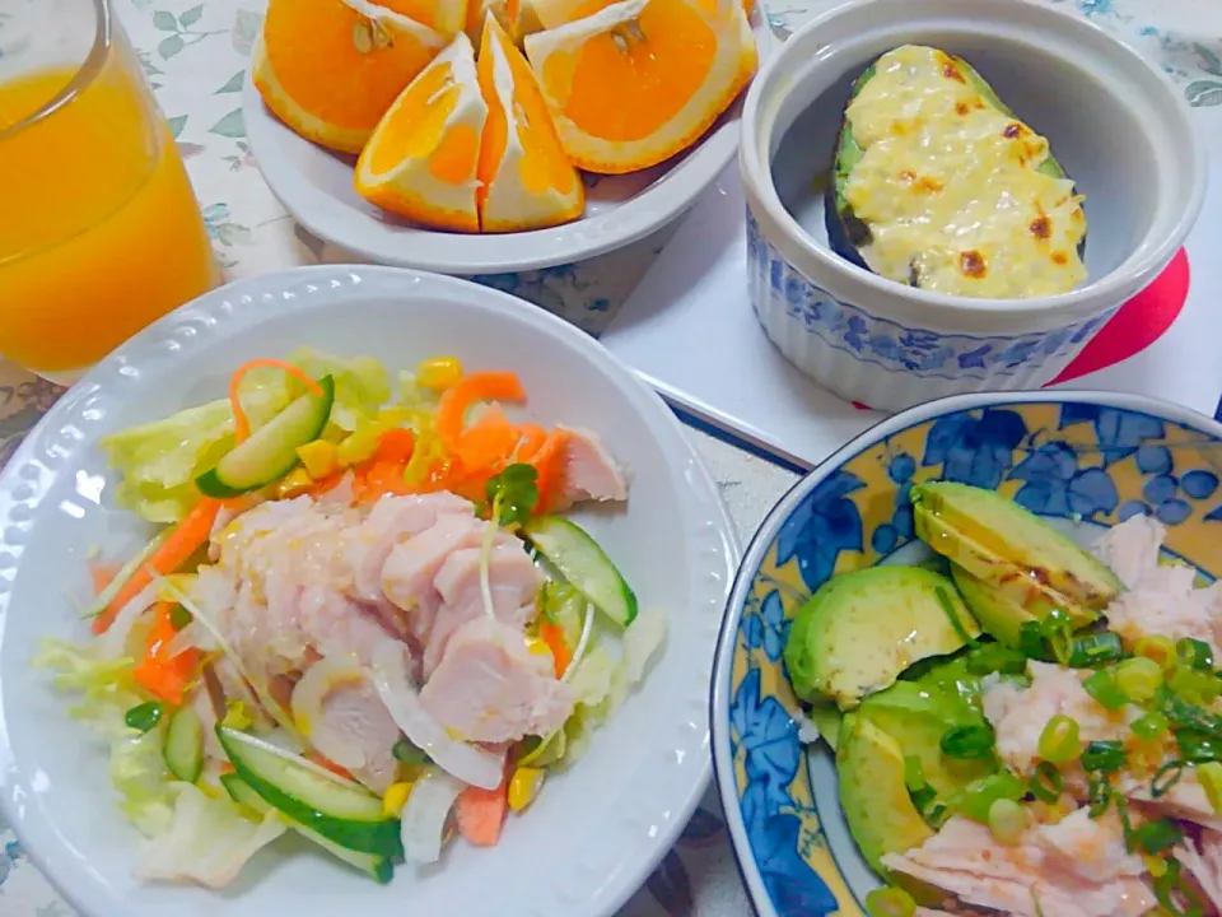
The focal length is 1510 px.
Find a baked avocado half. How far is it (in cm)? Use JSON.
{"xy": [950, 185], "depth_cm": 38.9}
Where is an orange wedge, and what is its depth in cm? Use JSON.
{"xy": [521, 145], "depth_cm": 42.6}
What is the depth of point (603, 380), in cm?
40.0
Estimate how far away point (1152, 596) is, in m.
0.33
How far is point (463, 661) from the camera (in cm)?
36.0
